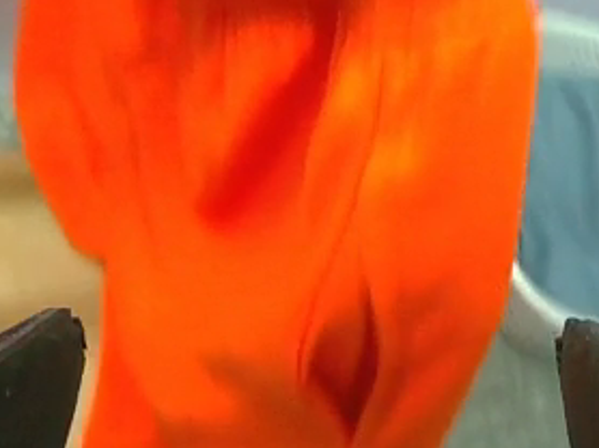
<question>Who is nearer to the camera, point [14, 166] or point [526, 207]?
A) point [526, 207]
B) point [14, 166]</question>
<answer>B) point [14, 166]</answer>
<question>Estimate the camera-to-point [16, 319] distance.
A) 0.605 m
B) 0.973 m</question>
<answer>A) 0.605 m</answer>
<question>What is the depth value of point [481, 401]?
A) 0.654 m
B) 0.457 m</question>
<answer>A) 0.654 m</answer>
